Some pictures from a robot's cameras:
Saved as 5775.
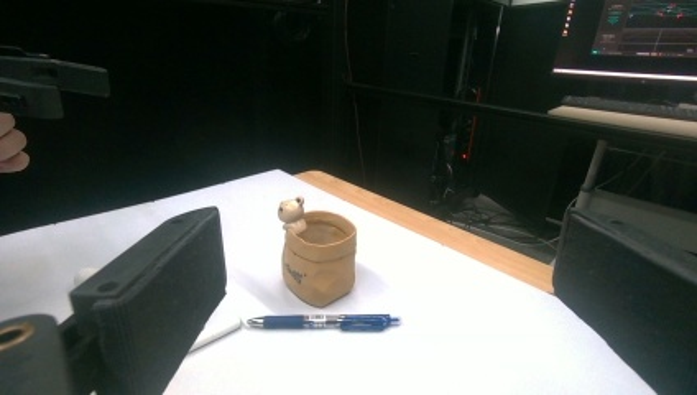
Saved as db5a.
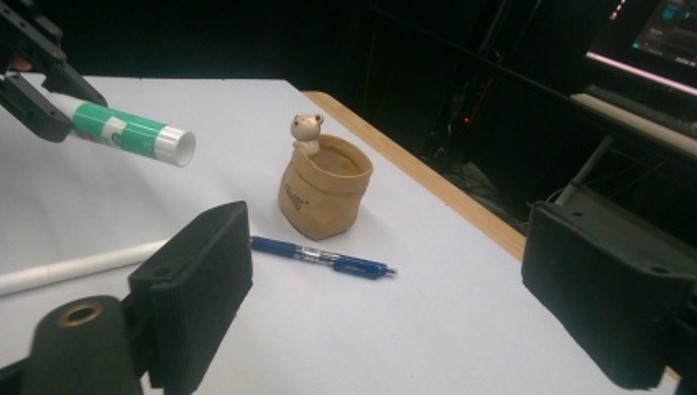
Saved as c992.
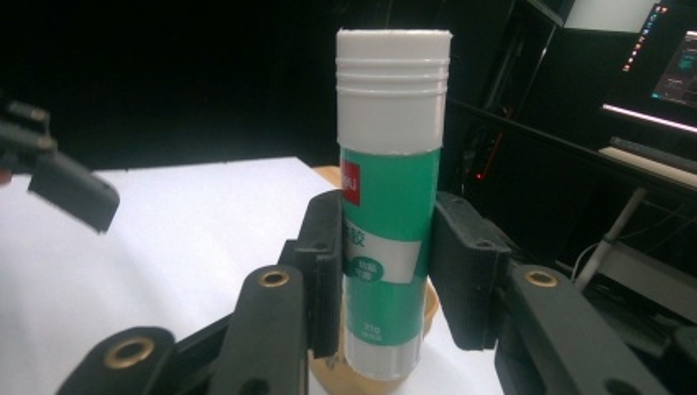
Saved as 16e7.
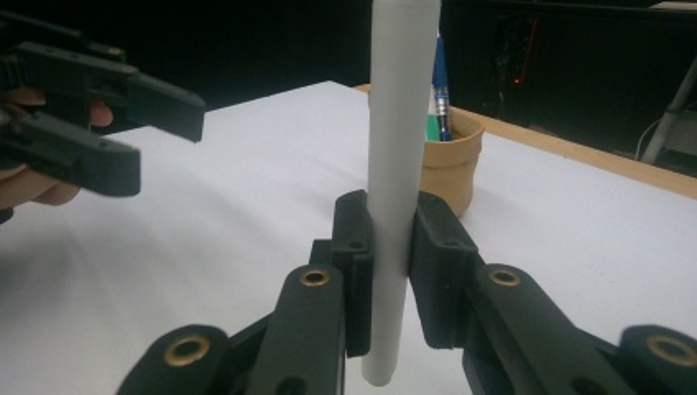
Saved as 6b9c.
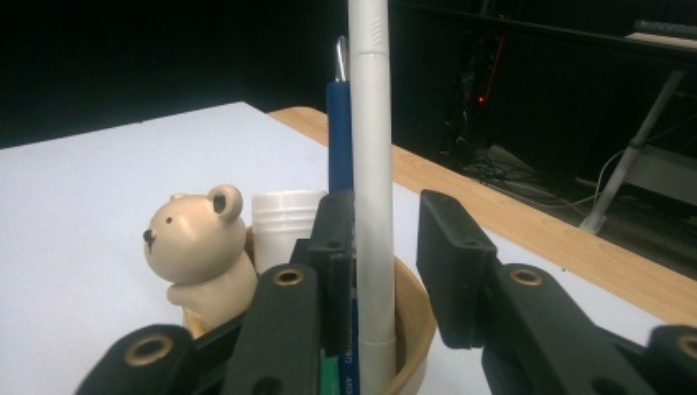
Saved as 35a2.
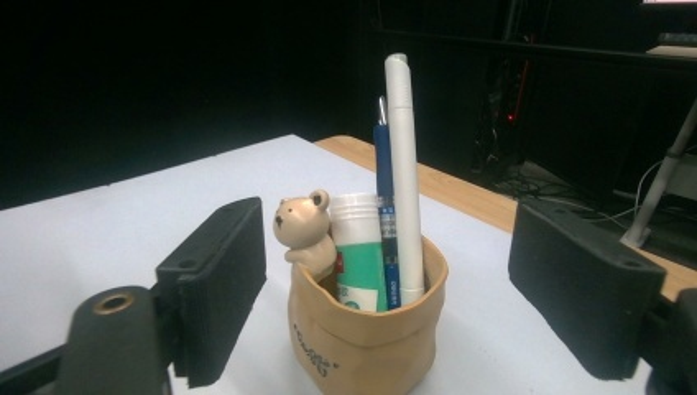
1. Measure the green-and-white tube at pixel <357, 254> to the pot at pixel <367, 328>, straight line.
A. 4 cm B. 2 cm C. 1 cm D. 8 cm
A. 4 cm
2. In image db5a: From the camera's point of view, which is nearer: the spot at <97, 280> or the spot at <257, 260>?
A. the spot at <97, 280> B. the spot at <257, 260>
A. the spot at <97, 280>
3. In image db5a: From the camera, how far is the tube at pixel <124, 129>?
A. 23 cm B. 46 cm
A. 23 cm
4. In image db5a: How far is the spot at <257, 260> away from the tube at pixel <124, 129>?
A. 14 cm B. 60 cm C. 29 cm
A. 14 cm
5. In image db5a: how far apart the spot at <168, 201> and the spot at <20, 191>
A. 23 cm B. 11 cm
B. 11 cm
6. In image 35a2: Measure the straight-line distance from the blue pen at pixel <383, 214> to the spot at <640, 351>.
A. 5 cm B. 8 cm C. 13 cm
C. 13 cm
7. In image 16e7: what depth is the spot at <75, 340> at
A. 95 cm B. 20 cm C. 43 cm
B. 20 cm
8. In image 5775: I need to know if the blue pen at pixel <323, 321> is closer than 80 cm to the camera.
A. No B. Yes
B. Yes
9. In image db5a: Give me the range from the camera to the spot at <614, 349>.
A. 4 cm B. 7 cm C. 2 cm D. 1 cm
B. 7 cm
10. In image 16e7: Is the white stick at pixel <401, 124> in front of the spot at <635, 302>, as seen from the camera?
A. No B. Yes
B. Yes
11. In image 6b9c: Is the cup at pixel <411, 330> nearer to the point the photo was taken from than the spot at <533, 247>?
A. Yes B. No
A. Yes
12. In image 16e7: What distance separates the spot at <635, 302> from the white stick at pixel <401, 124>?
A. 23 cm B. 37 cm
A. 23 cm
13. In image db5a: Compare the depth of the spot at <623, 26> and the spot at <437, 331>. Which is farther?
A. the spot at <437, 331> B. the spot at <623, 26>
B. the spot at <623, 26>
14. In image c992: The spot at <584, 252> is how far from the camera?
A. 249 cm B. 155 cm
B. 155 cm
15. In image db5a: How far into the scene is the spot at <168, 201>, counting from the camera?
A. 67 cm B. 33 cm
B. 33 cm
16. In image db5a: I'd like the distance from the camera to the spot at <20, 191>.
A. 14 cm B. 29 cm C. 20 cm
B. 29 cm
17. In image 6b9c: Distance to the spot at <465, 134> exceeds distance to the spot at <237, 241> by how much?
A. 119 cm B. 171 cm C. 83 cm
B. 171 cm
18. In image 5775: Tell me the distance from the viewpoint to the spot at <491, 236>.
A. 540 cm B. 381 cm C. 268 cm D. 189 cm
D. 189 cm
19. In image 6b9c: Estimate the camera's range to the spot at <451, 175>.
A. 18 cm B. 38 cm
B. 38 cm
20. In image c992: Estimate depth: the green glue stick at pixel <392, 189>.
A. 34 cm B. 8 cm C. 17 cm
B. 8 cm
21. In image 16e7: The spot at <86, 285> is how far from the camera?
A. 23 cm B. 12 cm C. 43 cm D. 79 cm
A. 23 cm
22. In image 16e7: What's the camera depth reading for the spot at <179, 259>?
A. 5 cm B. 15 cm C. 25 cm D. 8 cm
C. 25 cm
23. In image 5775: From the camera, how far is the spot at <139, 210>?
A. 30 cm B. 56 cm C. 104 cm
B. 56 cm
